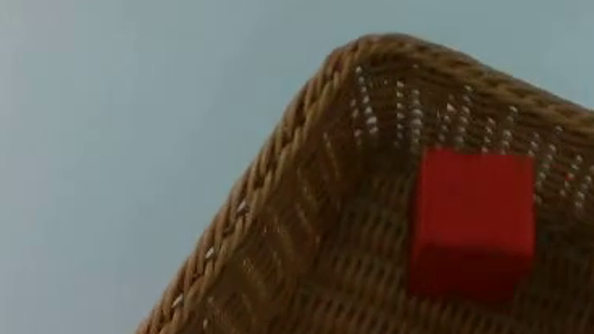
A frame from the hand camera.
Q: How far should the jaws open to grab the red cube?
A: 5.0 centimetres
